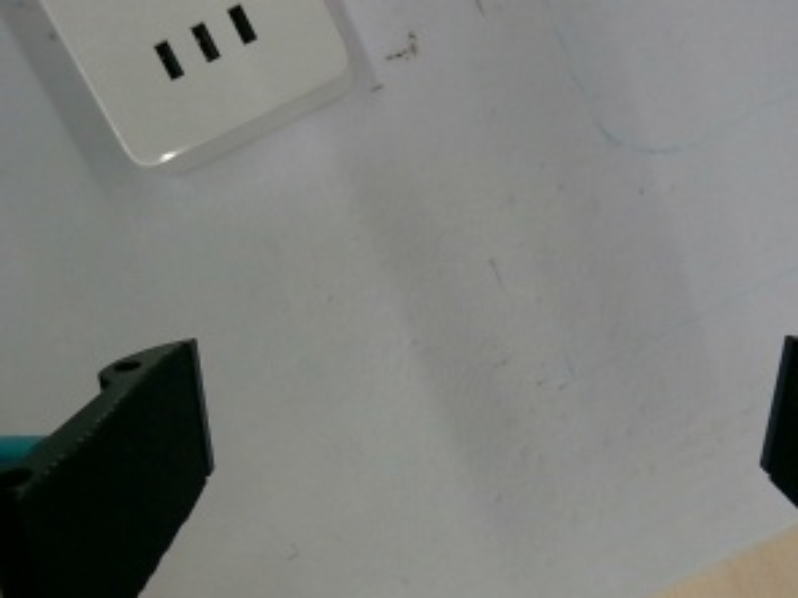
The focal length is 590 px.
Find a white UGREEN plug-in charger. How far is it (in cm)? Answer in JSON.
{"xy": [204, 71], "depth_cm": 20.0}
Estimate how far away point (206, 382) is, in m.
0.249
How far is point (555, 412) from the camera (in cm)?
26.4
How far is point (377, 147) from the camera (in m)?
0.237
